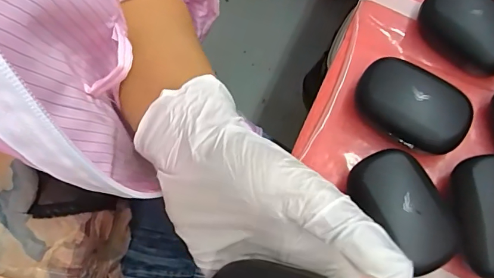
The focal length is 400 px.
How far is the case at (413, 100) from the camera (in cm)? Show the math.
Endpoints: (362, 74), (465, 136)
Actual size ≈ 9.2 cm
Apparent size = √((465 − 362)² + (136 − 74)²) = 120 px
Depth = focal length × actual size / apparent size = 400 × 9.2 / 120 = 30.7 cm
